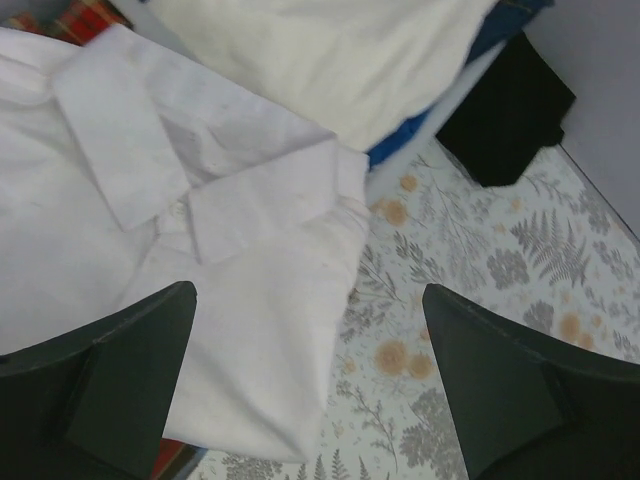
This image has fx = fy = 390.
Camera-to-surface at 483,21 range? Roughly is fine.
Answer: 34 centimetres
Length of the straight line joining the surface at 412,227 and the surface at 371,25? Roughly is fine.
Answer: 22 centimetres
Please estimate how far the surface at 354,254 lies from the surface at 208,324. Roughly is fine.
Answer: 11 centimetres
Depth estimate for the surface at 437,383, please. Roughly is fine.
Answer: 45 centimetres
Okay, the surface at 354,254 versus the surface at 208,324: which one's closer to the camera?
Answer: the surface at 208,324
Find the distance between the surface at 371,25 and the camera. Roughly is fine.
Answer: 30 centimetres
